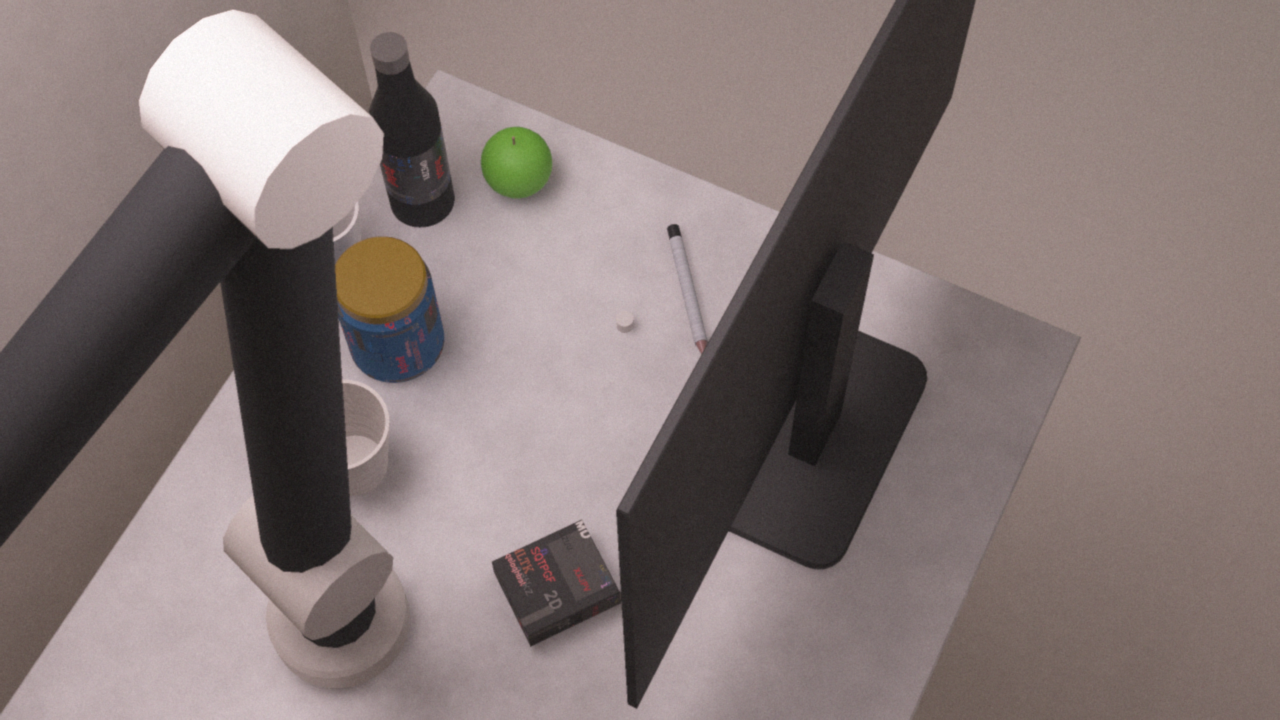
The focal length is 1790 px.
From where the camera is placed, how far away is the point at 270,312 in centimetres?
101.3

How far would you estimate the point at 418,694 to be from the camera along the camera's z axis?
144.0 centimetres

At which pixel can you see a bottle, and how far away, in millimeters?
(409, 138), 1515 millimeters

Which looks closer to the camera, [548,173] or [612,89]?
[548,173]

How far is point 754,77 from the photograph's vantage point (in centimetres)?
261.3

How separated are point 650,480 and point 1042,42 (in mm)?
1813

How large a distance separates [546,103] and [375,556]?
4.573ft

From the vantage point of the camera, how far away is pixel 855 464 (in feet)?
4.977

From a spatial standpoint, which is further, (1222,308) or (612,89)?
(612,89)

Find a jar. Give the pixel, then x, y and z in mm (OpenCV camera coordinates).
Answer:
(388, 309), at (-205, -41, 1464)

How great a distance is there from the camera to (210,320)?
1.725 metres

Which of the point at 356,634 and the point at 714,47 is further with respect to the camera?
the point at 714,47

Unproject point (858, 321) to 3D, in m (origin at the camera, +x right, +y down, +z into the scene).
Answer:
(0.168, -0.030, 1.378)

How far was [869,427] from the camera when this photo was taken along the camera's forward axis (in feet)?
5.028

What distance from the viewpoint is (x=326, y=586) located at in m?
1.274

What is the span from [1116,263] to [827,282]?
1.288m

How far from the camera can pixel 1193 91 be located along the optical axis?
2.593 m

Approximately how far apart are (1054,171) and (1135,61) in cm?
23.5

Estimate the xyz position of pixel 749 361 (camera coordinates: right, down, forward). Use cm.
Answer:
(7.0, 0.1, 115.0)
